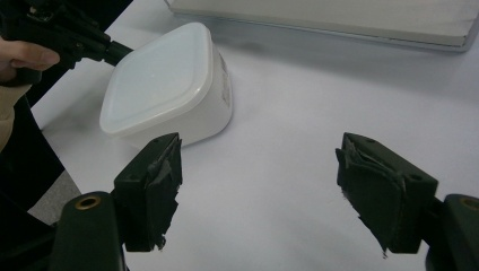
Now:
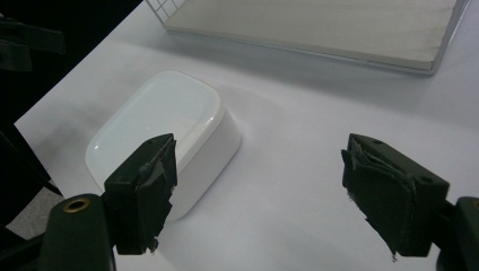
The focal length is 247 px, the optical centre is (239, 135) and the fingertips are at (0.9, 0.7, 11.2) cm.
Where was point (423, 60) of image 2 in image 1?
[454, 35]
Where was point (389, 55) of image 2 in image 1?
[414, 31]
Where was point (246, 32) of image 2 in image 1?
[256, 11]
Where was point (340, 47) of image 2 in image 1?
[358, 24]
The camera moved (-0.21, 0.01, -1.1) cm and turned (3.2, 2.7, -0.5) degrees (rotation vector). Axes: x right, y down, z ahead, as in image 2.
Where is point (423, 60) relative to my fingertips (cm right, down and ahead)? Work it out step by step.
Match in image 1: (454, 35)
Lens distortion: small
With the camera's turn undone = (454, 35) rotated by (-3.2, -2.7, 0.5) degrees = (431, 56)
Parallax in x = 431 − 423 = 8 px, too small to triangulate
Depth by eye ≈ 20.7 cm
Right of the camera ≈ 15.6 cm
Down from the camera ≈ -6.4 cm
From the fingertips = (right, down, depth) − fingertips = (15.6, -6.4, 20.7) − (0.9, 0.7, 11.2) = (14.7, -7.1, 9.5) cm
Between the fingers? no
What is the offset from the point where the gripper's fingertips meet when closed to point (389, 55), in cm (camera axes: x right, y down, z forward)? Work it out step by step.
Match in image 1: (414, 31)
Lens distortion: small
With the camera's turn undone = (414, 31) rotated by (-3.2, -2.7, 0.5) degrees = (394, 51)
Parallax in x = 394 − 389 = 5 px, too small to triangulate
Depth by eye ≈ 22.2 cm
Right of the camera ≈ 13.7 cm
Down from the camera ≈ -7.2 cm
From the fingertips = (right, down, depth) − fingertips = (13.7, -7.2, 22.2) − (0.9, 0.7, 11.2) = (12.8, -7.9, 11.0) cm
Between the fingers? no
